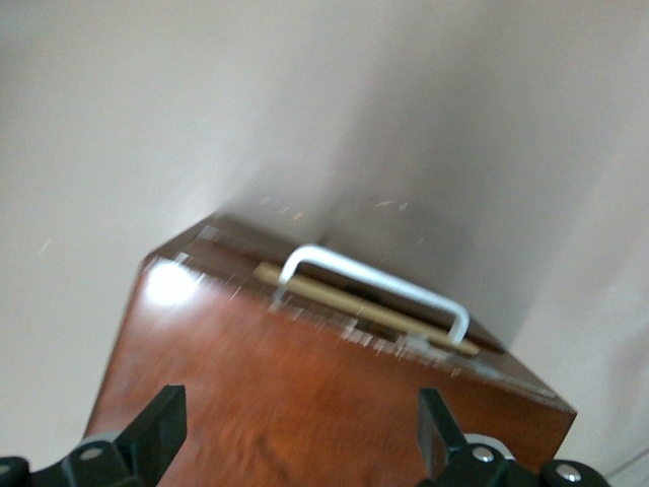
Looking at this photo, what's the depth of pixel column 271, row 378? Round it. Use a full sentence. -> From the viewpoint of this photo, pixel column 271, row 378 is 11 inches away.
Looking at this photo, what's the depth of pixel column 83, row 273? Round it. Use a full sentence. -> From the viewpoint of this photo, pixel column 83, row 273 is 18 inches away.
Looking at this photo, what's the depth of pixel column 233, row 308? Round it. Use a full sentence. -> From the viewpoint of this photo, pixel column 233, row 308 is 10 inches away.
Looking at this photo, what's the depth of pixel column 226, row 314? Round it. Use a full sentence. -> From the viewpoint of this photo, pixel column 226, row 314 is 10 inches away.
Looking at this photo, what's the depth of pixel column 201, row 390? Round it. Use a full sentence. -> From the viewpoint of this photo, pixel column 201, row 390 is 11 inches away.
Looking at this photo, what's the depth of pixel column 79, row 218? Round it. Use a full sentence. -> From the viewpoint of this photo, pixel column 79, row 218 is 17 inches away.
